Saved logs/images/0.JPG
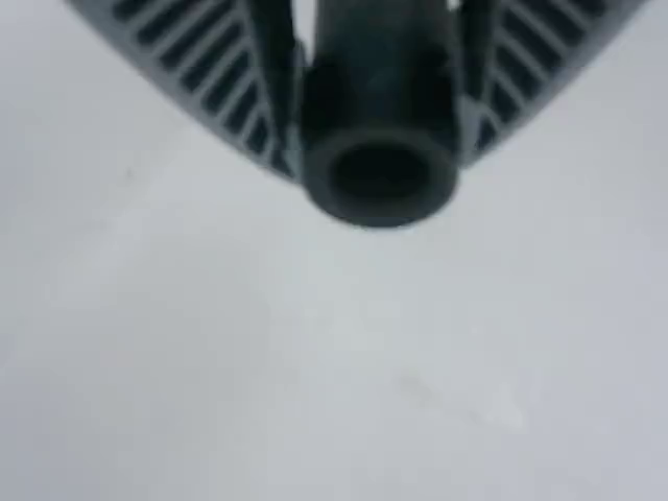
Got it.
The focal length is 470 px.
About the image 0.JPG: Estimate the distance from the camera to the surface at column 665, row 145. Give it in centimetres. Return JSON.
{"estimate_cm": 13.5}
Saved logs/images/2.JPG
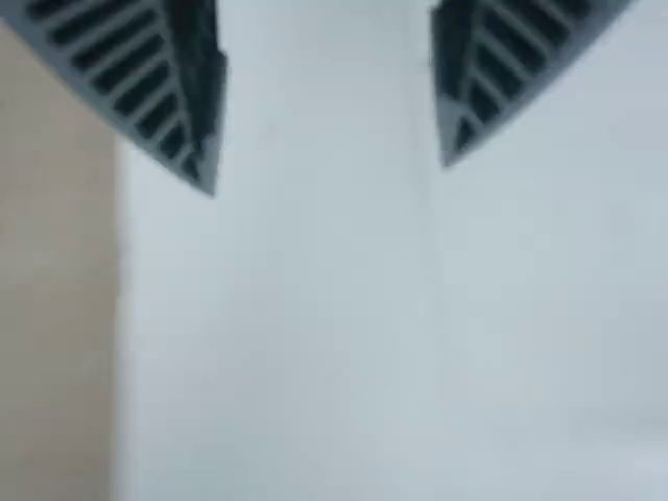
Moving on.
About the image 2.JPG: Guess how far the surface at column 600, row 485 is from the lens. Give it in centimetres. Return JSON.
{"estimate_cm": 29.6}
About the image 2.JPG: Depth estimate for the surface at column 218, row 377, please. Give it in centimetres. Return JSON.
{"estimate_cm": 31.0}
